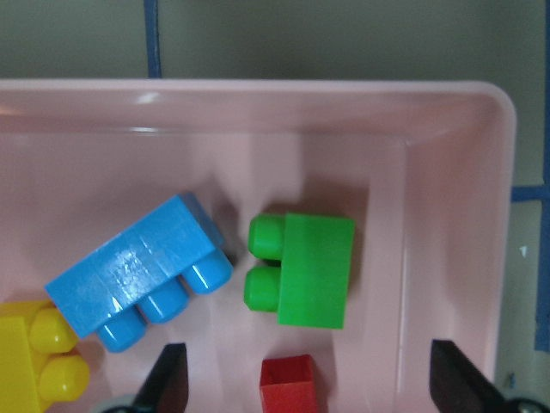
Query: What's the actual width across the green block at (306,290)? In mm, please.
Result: About 53mm
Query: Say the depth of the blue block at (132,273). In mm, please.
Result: About 219mm
